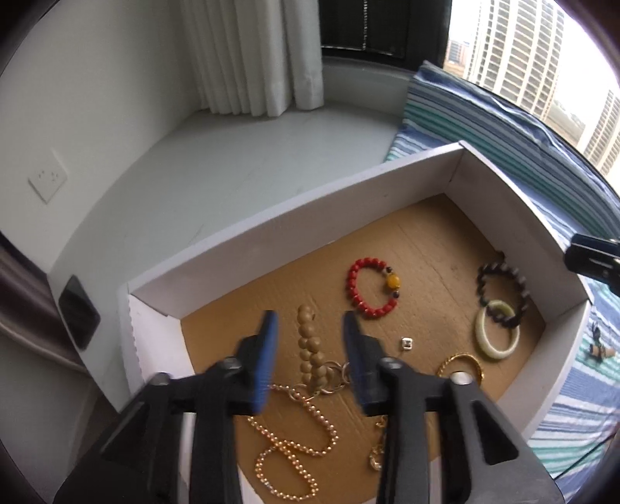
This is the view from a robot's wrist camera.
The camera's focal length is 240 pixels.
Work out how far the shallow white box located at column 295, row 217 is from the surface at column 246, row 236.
~4.9 cm

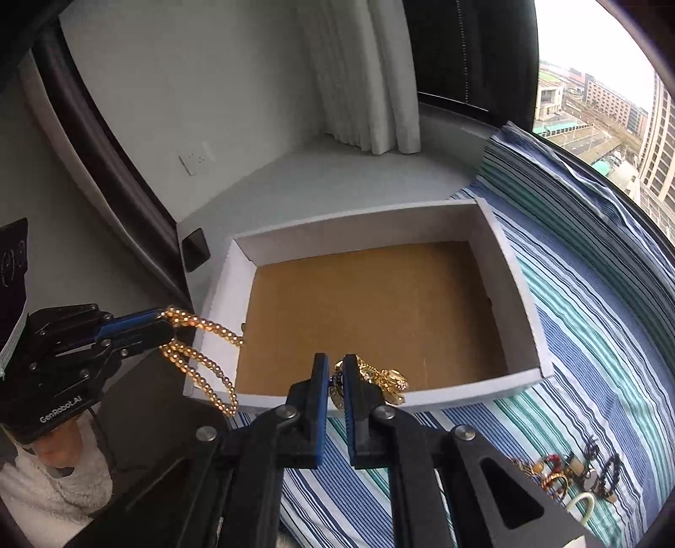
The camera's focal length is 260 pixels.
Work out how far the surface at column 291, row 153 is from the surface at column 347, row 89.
~32.5 cm

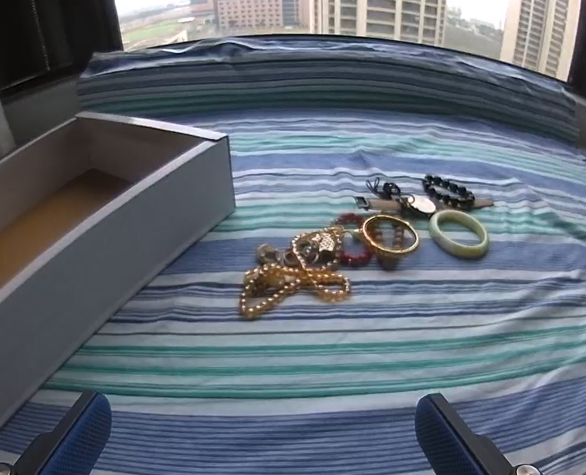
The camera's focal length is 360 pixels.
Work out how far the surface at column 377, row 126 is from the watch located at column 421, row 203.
~25.7 cm

